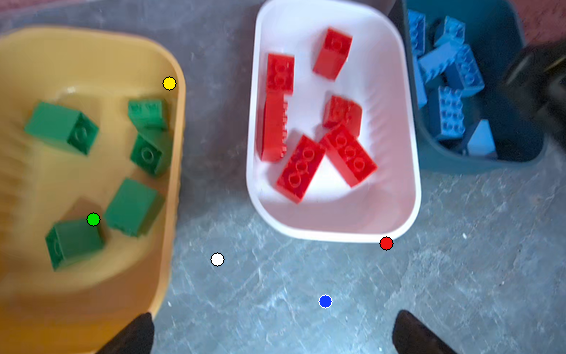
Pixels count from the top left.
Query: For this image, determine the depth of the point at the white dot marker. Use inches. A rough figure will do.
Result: 10 in.
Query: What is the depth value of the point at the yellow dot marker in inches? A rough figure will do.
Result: 10 in.
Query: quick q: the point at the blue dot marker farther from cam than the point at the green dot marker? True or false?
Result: True.
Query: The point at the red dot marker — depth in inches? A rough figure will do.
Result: 11 in.
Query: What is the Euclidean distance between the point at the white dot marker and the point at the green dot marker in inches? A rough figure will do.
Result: 5 in.
